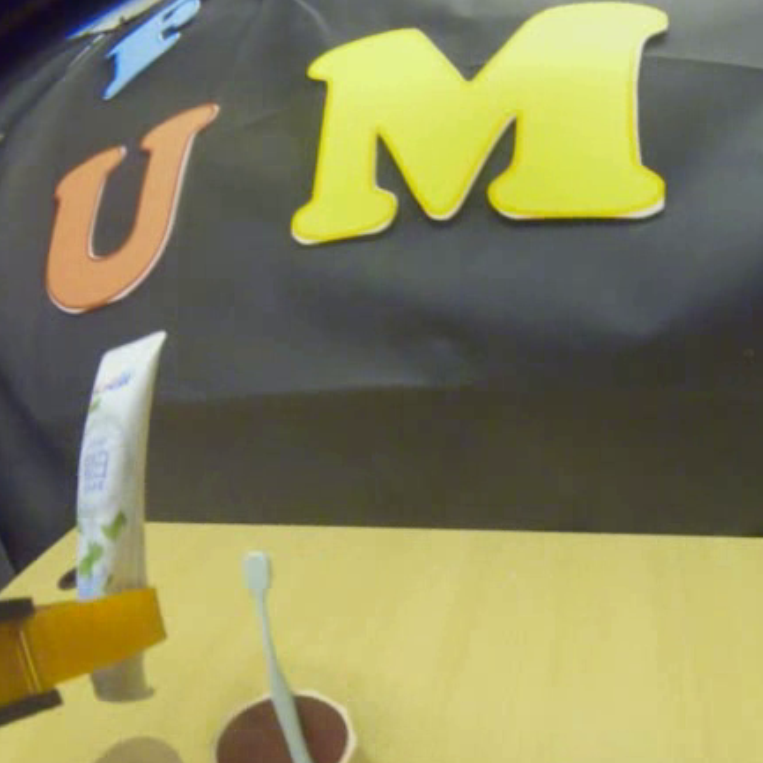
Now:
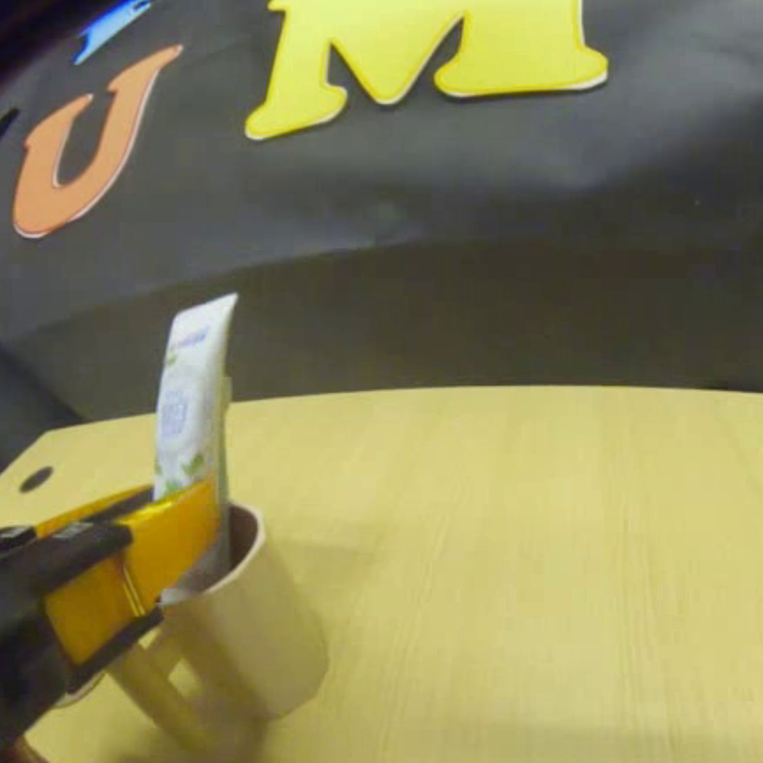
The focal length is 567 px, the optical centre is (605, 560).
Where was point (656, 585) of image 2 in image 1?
[714, 751]
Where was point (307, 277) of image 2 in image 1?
[362, 411]
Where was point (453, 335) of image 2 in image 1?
[508, 478]
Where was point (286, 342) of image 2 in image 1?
[341, 476]
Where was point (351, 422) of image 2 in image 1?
[405, 558]
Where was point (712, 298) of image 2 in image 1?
[761, 447]
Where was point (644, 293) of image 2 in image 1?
[695, 443]
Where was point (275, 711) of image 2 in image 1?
out of view
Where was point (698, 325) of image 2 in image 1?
[746, 473]
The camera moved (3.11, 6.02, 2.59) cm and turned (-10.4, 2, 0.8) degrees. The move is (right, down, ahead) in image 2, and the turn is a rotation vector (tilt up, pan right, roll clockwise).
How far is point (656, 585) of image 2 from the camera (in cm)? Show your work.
Match in image 1: (714, 751)
Lens distortion: too large to triangulate
Estimated depth ≈ 36.3 cm
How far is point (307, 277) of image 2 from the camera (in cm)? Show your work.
Match in image 1: (362, 411)
Lens distortion: too large to triangulate
Estimated depth ≈ 44.4 cm
